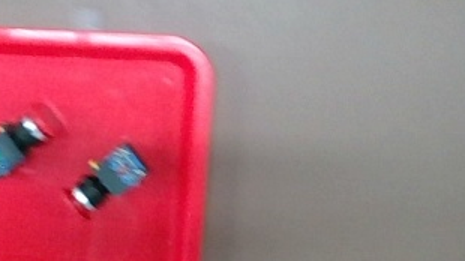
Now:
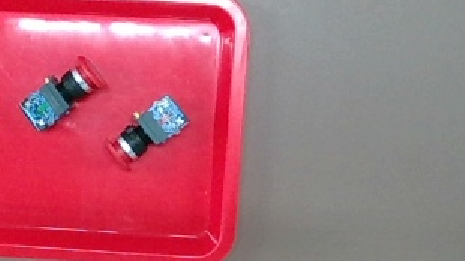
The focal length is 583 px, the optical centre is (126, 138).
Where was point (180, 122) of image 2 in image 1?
[139, 173]
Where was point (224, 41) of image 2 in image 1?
[186, 88]
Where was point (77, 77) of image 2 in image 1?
[30, 126]
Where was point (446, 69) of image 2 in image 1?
[422, 116]
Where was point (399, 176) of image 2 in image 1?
[371, 226]
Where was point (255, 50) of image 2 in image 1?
[221, 93]
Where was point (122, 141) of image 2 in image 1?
[78, 193]
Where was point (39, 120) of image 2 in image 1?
out of view
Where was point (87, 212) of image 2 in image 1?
out of view
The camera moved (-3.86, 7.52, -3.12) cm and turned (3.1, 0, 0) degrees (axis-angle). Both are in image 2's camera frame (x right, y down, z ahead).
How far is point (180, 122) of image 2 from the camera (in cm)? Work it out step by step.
In image 1: (139, 173)
Lens distortion: small
Without the rotation = (139, 173) rotated by (-3.1, 0, 0) degrees = (139, 205)
Parallax in y = 205 - 122 = 83 px
Pixels from centre = 205 - 138 = 67 px
Depth = (focal length · move down - pixels from centre · move ahead) / parallax = (583 · 7.52 - 67 · (-3.12)) / 83 = (4384.16 - (-209.04)) / 83 = 4593.2 / 83 = 55.3 cm
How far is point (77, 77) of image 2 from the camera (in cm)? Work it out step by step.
In image 1: (30, 126)
Lens distortion: small
Without the rotation = (30, 126) rotated by (-3.1, 0, 0) degrees = (30, 158)
Parallax in y = 158 - 77 = 81 px
Pixels from centre = 158 - 138 = 20 px
Depth = (focal length · move down - pixels from centre · move ahead) / parallax = (583 · 7.52 - 20 · (-3.12)) / 81 = (4384.16 - (-62.4)) / 81 = 4446.56 / 81 = 54.9 cm
